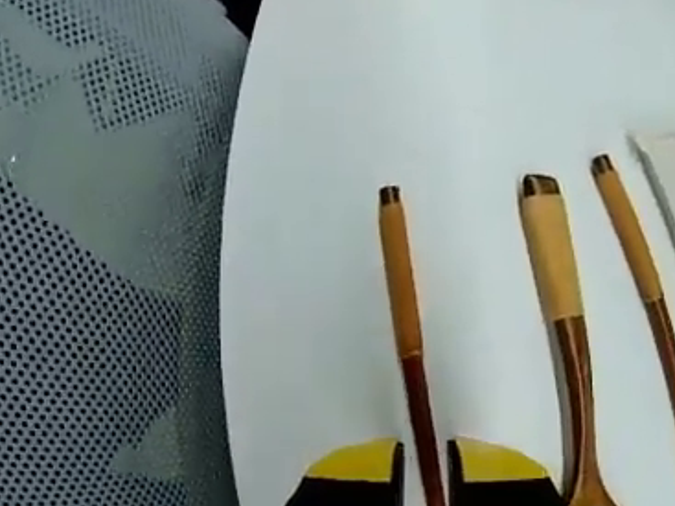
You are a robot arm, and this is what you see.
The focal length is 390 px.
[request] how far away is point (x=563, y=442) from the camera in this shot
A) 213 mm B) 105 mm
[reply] B
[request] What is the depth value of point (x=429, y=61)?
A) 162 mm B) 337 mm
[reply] A
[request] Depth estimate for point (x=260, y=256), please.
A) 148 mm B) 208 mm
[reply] A
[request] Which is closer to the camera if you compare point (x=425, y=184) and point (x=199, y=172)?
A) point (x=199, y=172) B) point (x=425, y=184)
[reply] B
